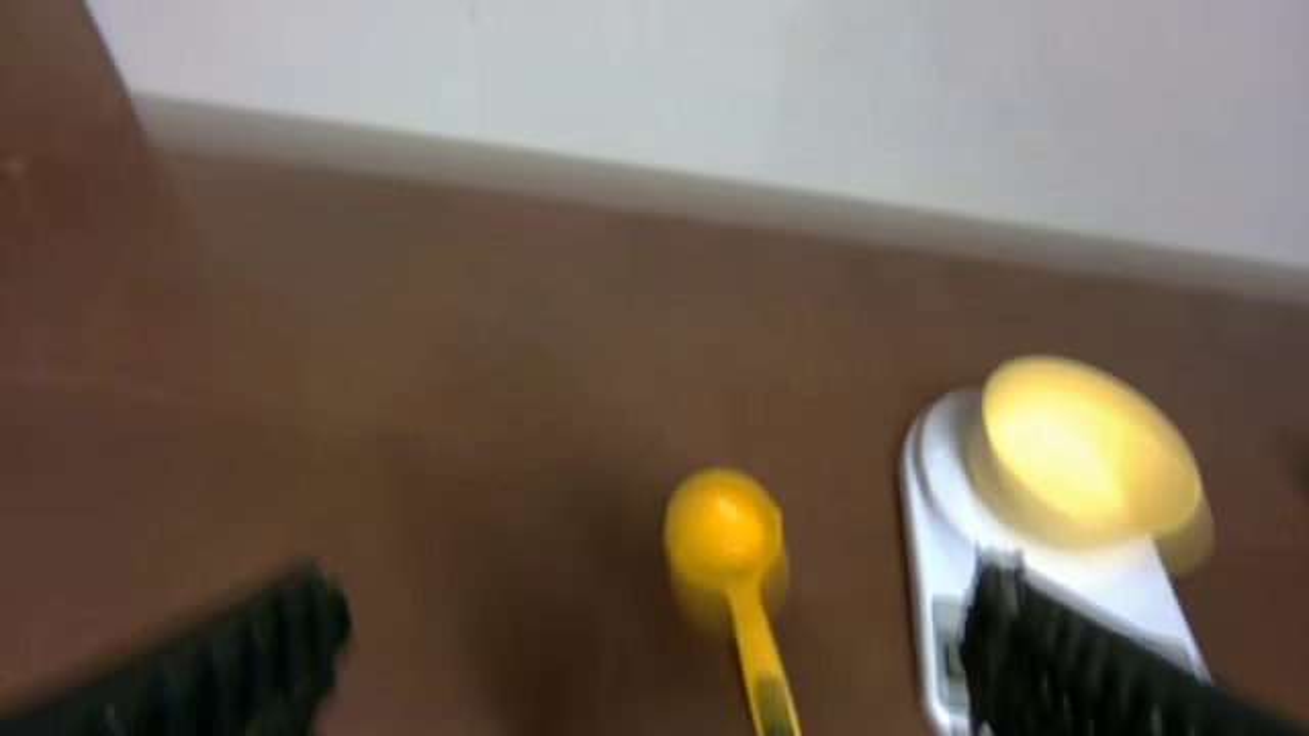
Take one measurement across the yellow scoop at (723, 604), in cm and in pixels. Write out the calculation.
Real size ≈ 5.5 cm
Endpoints: (684, 607), (780, 600)
Size in the image = √((780 - 684)² + (607 - 600)²) = 96 px
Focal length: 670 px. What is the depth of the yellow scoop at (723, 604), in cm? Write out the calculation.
Depth = focal length × real size / size in the image = 670 × 5.5 / 96 = 38.4 cm
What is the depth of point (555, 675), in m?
0.336
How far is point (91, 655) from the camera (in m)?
0.317
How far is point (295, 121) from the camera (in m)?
0.649
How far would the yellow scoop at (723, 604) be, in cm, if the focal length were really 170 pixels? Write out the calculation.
Depth = focal length × real size / size in the image = 170 × 5.5 / 96 = 9.7 cm
